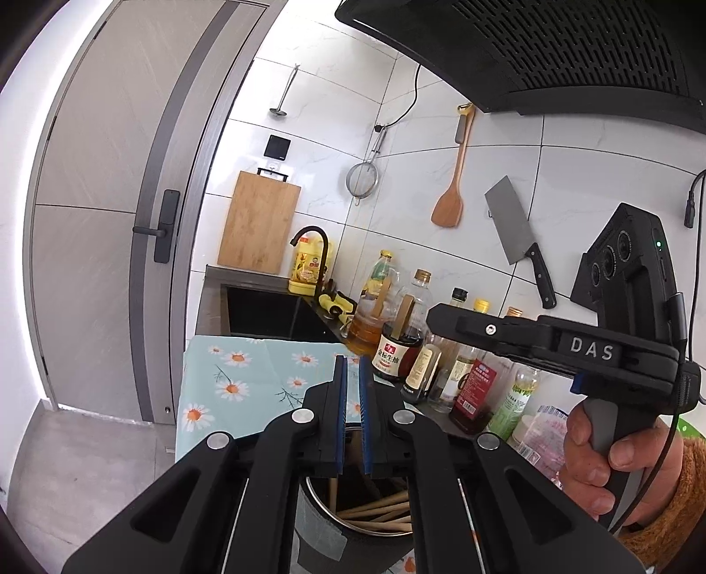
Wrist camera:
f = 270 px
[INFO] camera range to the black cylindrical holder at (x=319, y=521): 11 centimetres
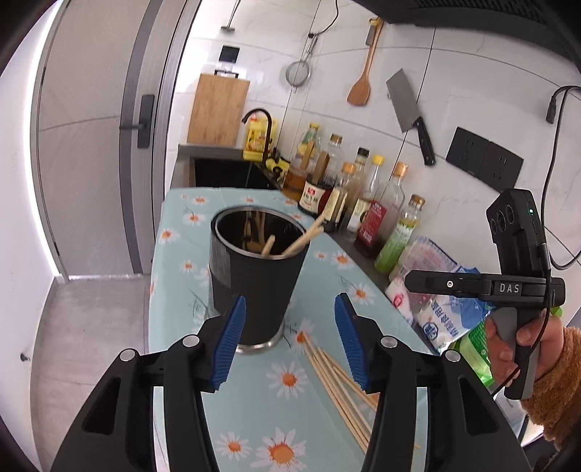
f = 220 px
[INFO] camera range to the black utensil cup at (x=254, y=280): 21 centimetres
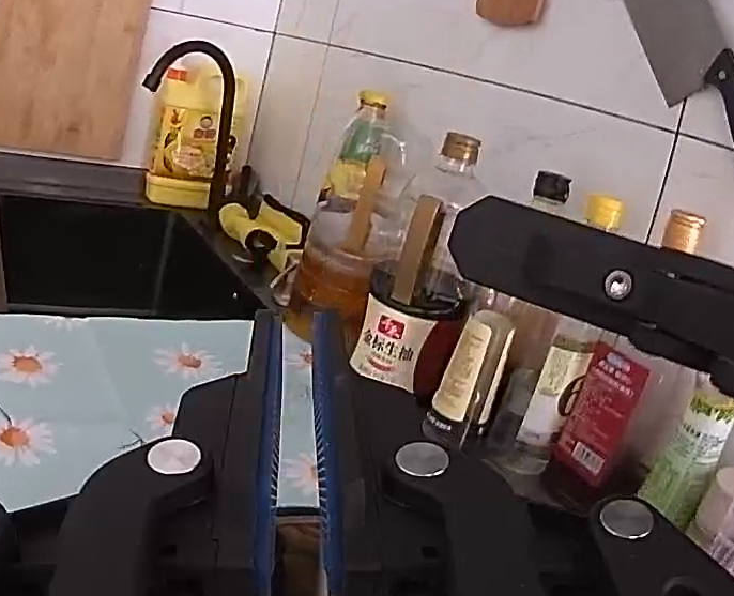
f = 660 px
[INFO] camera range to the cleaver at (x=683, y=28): 48 centimetres
